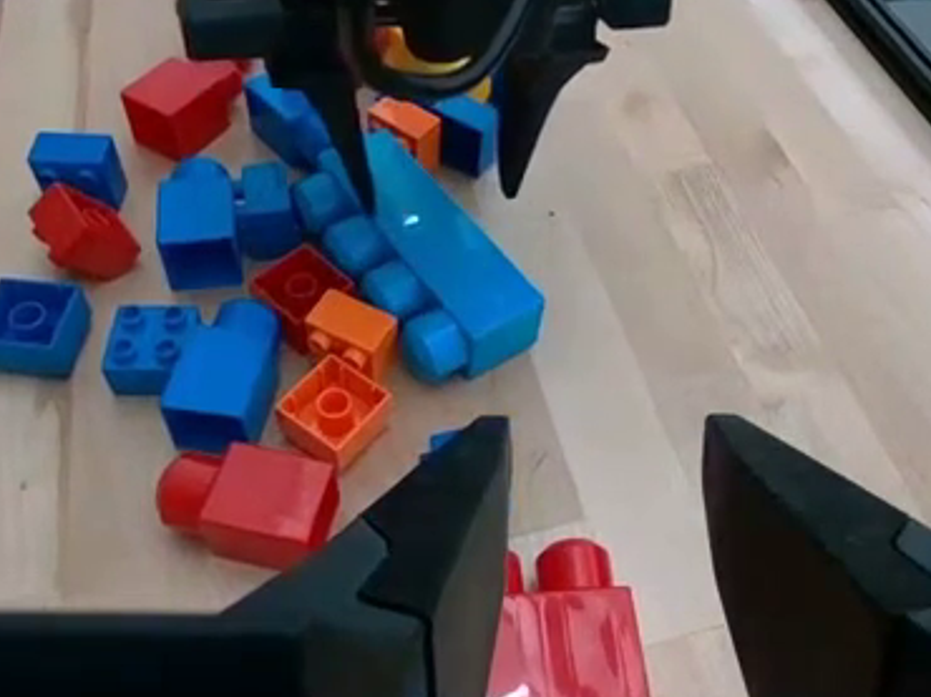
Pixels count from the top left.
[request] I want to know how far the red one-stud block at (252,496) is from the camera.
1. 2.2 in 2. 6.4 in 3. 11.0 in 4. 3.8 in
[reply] 3.
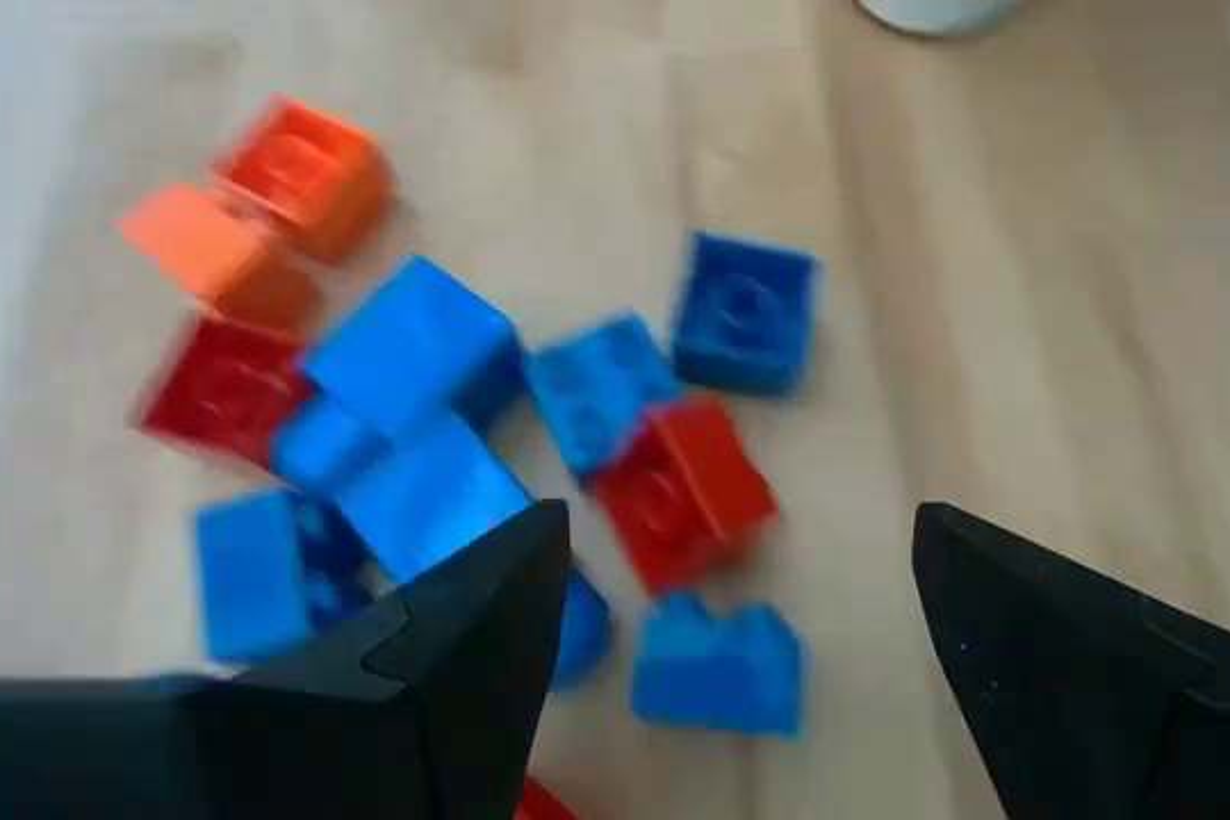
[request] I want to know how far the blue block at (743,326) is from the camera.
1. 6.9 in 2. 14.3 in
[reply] 1.
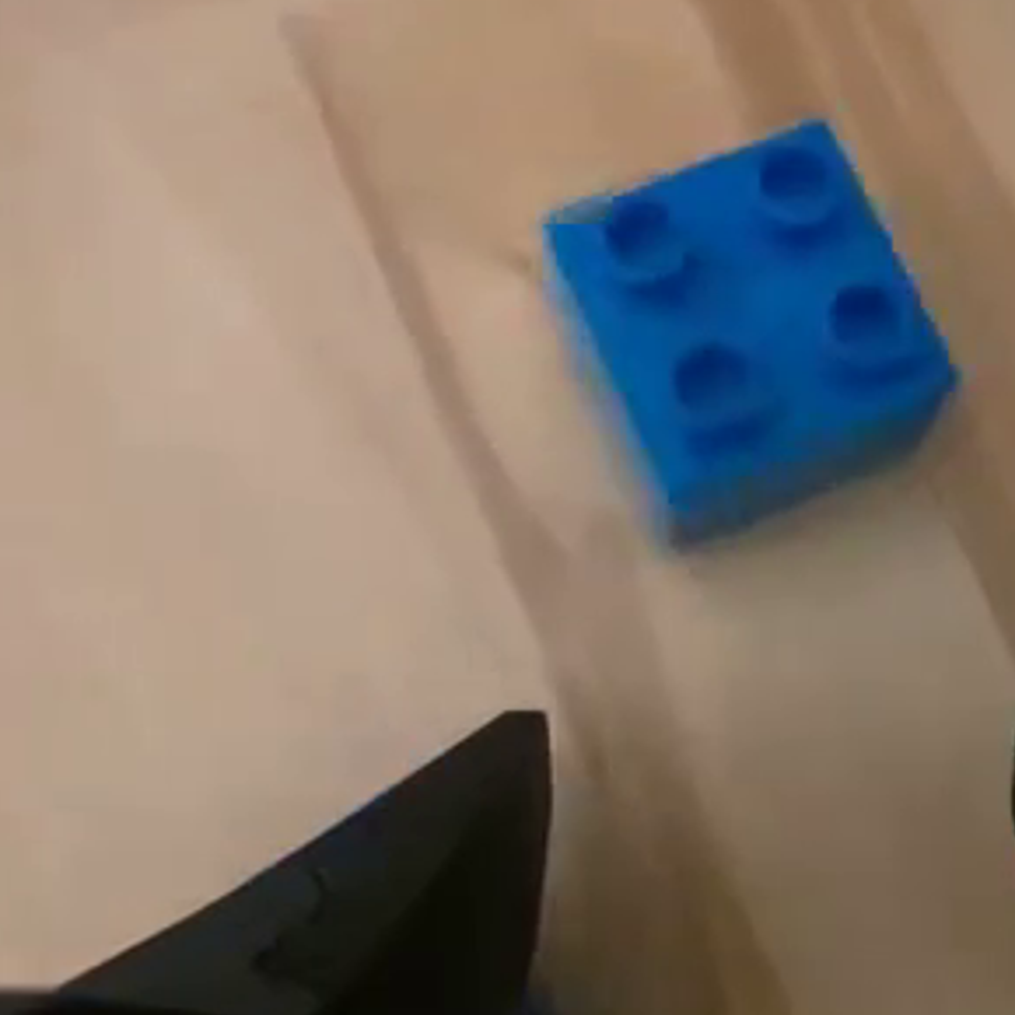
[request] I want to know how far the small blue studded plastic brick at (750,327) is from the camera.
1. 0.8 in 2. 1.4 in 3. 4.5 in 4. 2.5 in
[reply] 3.
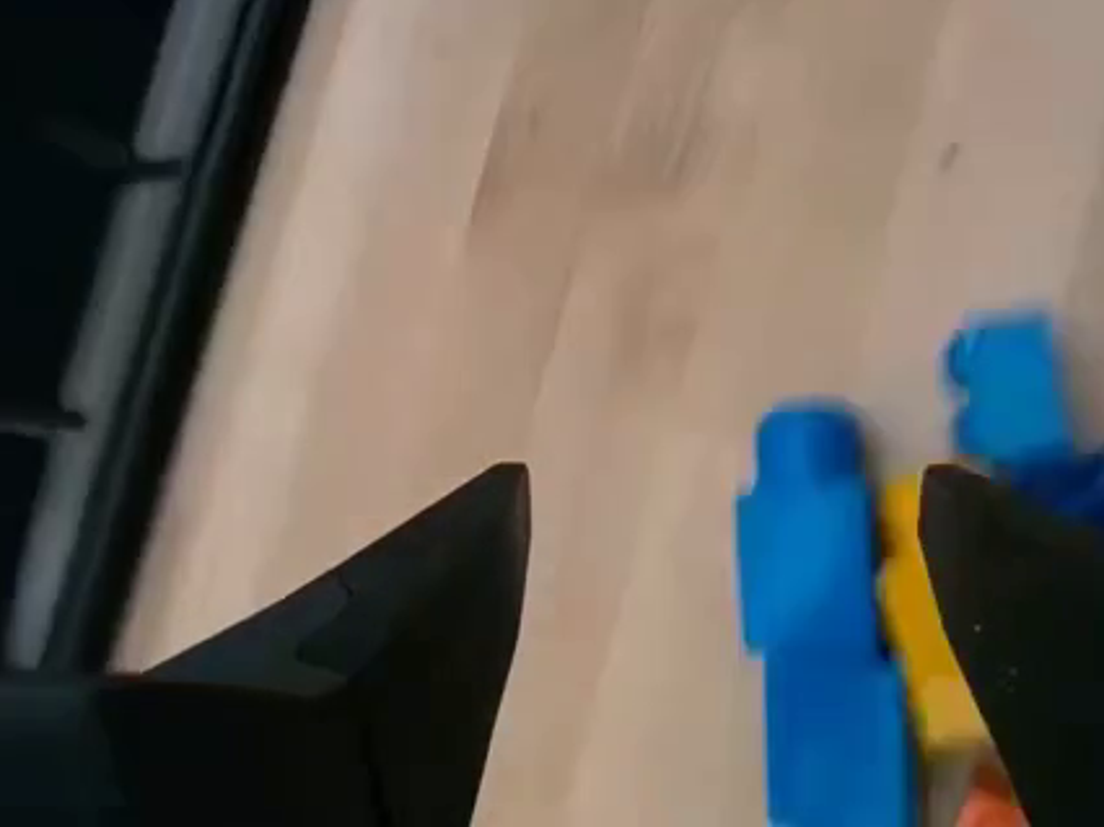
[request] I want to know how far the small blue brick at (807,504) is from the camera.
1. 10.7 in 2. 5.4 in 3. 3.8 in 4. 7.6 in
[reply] 4.
